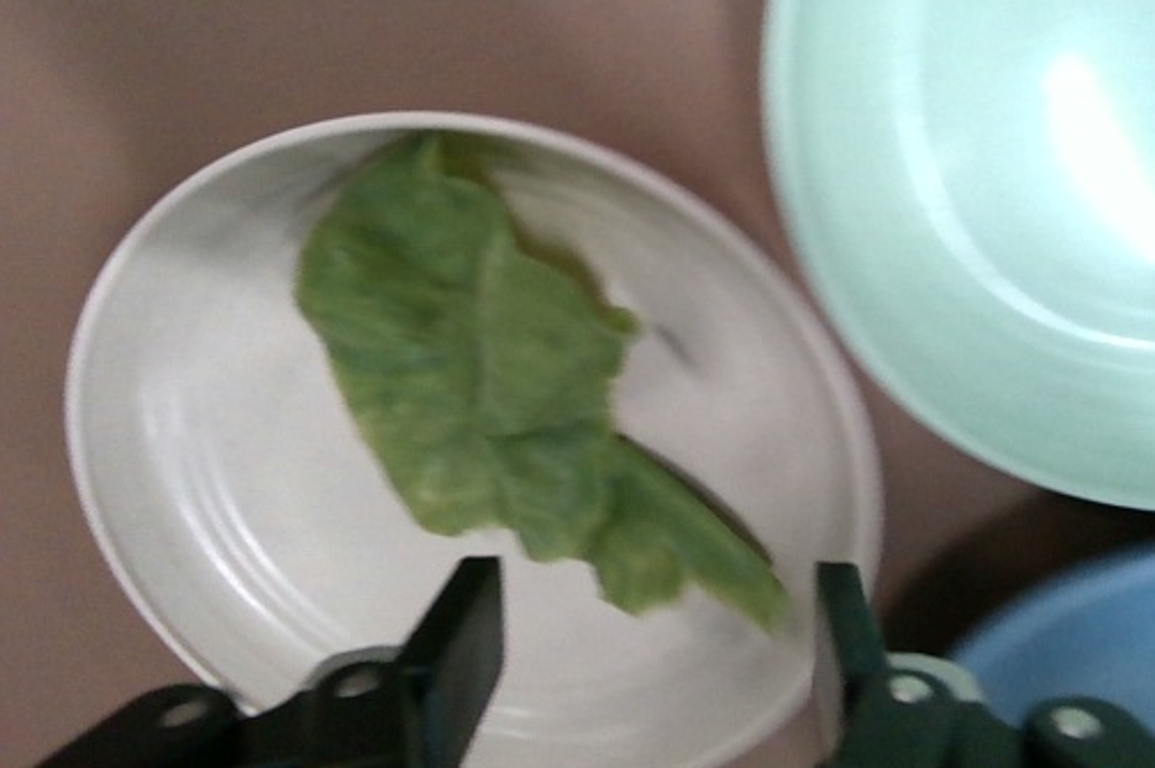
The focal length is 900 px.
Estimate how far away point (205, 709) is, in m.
0.11
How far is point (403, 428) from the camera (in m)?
0.22
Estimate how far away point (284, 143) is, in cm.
18.3
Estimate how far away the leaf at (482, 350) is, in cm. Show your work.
Actual size ≈ 12.4 cm
Endpoints: (375, 160), (627, 609)
Apparent size = sqrt((627 - 375)^2 + (609 - 160)^2) = 515 px
Depth = focal length * actual size / apparent size = 900 * 12.4 / 515 = 21.7 cm
